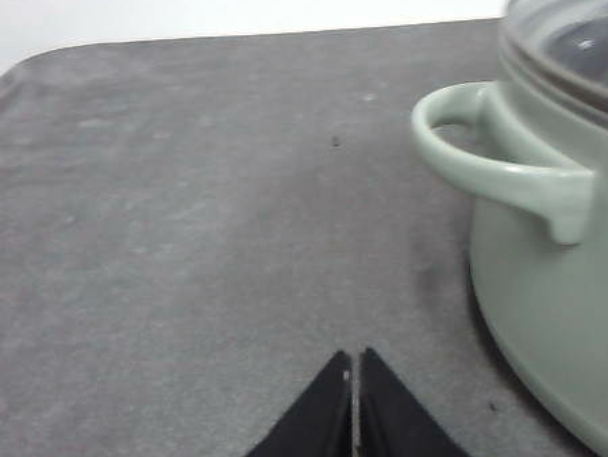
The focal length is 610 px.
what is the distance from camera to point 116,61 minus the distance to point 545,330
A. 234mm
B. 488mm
B. 488mm
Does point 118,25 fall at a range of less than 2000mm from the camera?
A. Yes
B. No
A. Yes
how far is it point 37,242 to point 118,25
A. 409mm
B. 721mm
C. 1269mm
A. 409mm
